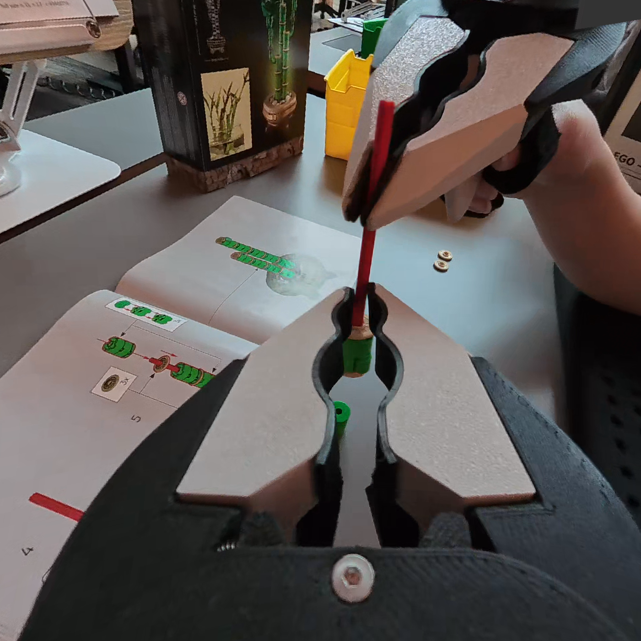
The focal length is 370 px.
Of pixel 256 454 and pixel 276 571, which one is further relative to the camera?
pixel 256 454

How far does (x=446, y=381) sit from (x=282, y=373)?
4.0 centimetres

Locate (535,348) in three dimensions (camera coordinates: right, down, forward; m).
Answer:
(0.211, 0.028, 0.335)

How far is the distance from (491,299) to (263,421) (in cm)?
36.0

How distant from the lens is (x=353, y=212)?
0.122 meters

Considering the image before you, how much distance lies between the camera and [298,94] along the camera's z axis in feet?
1.616

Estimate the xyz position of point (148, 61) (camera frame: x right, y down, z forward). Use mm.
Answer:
(-163, -251, 382)

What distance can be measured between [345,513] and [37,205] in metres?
0.398

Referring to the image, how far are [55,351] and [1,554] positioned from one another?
121 millimetres

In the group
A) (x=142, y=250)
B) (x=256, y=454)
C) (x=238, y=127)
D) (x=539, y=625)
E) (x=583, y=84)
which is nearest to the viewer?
(x=539, y=625)

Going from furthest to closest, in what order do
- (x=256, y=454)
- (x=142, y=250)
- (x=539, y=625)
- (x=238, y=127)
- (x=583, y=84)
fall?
(x=238, y=127)
(x=142, y=250)
(x=583, y=84)
(x=256, y=454)
(x=539, y=625)

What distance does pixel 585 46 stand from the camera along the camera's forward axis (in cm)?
12.1

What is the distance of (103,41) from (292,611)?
18.67 inches

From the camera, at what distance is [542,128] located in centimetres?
13.6

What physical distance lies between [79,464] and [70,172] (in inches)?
13.38

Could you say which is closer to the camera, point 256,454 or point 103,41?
point 256,454

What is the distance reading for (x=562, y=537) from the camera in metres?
0.054

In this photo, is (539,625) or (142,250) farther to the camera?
(142,250)

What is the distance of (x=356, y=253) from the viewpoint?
0.406 m

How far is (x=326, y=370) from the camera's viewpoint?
100mm

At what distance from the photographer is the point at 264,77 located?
431mm

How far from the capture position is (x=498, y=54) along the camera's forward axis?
0.128m

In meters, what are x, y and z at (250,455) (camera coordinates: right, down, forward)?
(-0.013, 0.026, 0.073)
